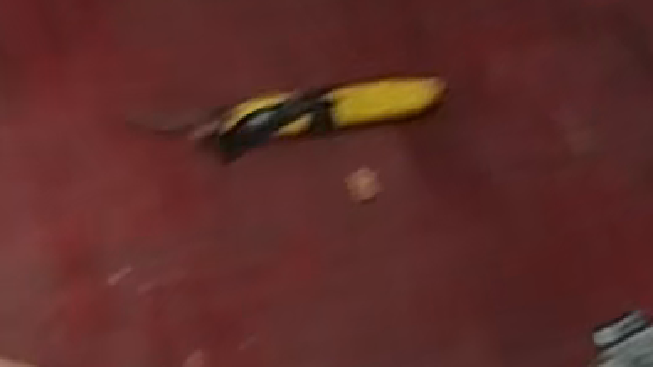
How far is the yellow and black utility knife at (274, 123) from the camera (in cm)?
59.7
